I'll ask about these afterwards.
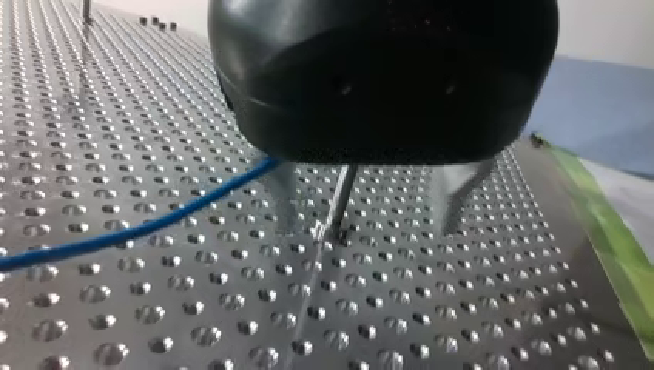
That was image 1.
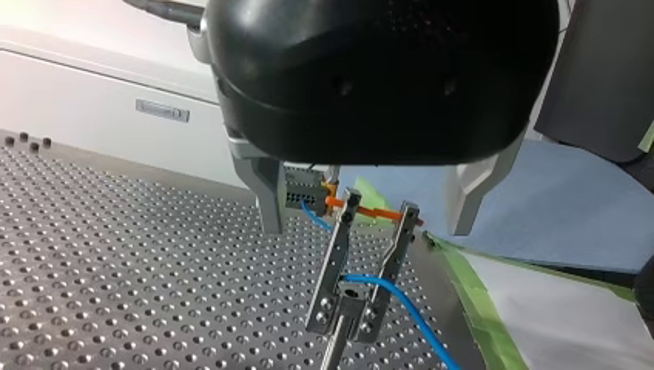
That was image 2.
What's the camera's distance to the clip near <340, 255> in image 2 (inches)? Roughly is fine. That's 7in.
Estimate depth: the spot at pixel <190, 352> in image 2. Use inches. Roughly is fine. Maybe 13in.
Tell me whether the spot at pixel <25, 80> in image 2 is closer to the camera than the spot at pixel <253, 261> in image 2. nope
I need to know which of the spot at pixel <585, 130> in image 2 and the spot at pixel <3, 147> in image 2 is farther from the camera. It would be the spot at pixel <585, 130> in image 2.
